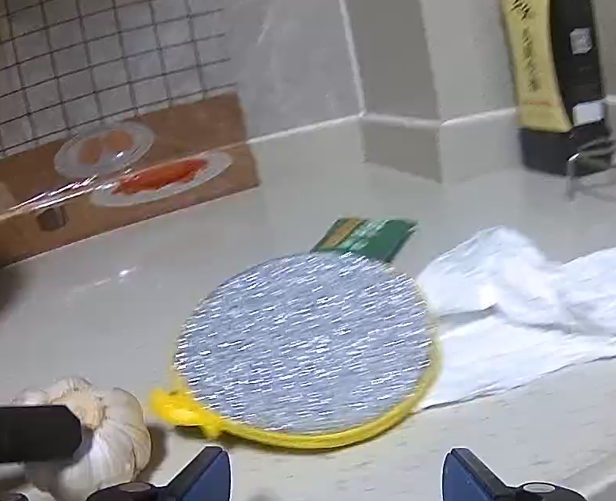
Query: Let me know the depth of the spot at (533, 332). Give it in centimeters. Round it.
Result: 25 cm
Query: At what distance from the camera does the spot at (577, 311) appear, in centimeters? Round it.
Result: 24 cm
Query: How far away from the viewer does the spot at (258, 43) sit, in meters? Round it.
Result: 0.68 m
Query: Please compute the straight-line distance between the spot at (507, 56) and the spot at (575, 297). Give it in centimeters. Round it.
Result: 39 cm
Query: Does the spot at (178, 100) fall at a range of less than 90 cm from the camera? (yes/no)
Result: yes
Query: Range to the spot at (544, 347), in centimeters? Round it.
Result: 24 cm
